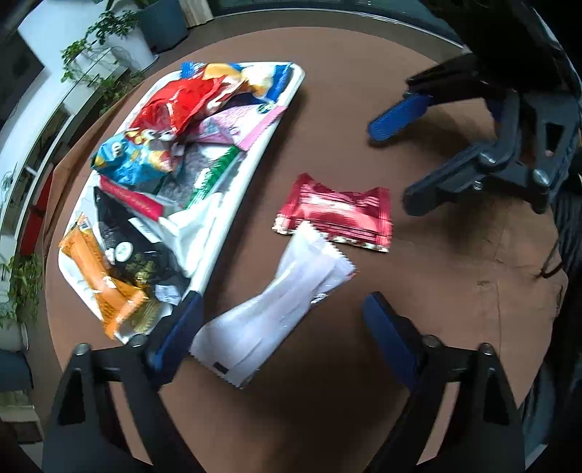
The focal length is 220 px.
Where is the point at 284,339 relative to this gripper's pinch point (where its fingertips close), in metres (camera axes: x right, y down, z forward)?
(0.000, 0.043, 0.021)

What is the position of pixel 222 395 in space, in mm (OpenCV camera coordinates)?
(-49, 131, 141)

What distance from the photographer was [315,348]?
146 millimetres

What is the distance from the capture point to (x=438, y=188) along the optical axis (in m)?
0.100

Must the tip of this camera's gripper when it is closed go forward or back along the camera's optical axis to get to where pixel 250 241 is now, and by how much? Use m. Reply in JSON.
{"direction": "forward", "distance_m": 0.047}

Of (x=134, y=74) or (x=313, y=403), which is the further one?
(x=134, y=74)

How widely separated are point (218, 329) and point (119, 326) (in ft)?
0.251

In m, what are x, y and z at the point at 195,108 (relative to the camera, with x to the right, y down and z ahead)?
(-0.080, -0.113, 0.170)

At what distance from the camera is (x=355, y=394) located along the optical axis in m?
0.129

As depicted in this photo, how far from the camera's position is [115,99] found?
3.583 feet

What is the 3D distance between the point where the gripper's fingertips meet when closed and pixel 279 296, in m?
0.020

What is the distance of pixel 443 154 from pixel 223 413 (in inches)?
12.40

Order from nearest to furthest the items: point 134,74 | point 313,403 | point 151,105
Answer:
point 313,403, point 151,105, point 134,74

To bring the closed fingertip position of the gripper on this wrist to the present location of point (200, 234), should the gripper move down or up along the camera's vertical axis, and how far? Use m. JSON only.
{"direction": "up", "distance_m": 0.034}

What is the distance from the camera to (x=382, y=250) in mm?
154

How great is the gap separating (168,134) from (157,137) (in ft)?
0.037

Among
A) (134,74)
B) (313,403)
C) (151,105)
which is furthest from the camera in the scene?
(134,74)

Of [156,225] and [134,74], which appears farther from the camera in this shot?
[134,74]

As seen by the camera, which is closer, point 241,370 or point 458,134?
point 241,370

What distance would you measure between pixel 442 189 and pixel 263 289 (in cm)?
13.7

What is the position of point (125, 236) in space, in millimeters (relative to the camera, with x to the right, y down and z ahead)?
(-125, 3, 146)

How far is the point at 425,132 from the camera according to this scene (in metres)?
0.189

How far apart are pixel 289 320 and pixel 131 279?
12.0 cm

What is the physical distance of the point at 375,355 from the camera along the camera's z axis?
0.450ft

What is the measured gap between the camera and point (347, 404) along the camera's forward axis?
12.7 centimetres

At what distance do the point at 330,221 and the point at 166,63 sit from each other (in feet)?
6.495

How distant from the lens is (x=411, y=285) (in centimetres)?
14.9
